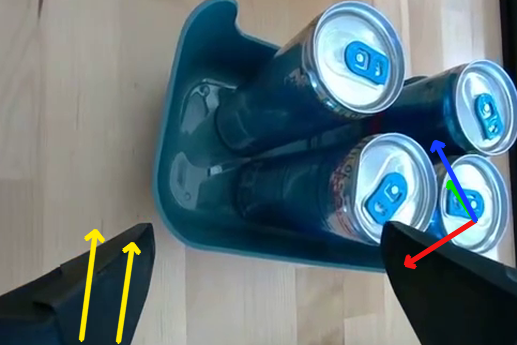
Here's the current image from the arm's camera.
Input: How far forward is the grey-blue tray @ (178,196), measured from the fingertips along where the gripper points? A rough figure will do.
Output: about 144 millimeters
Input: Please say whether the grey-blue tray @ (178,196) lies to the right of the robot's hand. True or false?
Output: false
